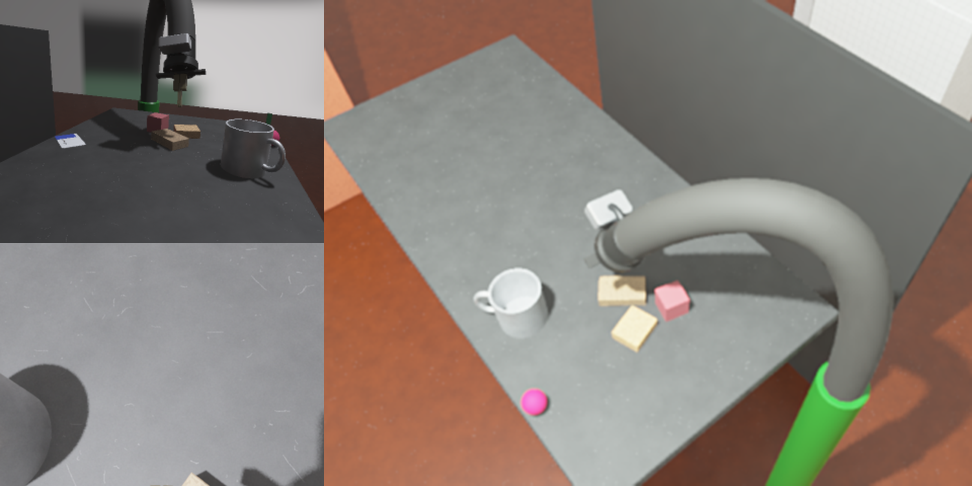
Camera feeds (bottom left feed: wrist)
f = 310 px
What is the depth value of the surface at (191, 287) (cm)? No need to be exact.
~29 cm.
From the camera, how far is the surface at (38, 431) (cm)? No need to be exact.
~23 cm.
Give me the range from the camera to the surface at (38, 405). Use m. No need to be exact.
~0.24 m.
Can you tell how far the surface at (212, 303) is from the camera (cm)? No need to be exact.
~28 cm.
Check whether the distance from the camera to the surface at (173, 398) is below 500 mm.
Yes.
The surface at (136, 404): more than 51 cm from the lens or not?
No.
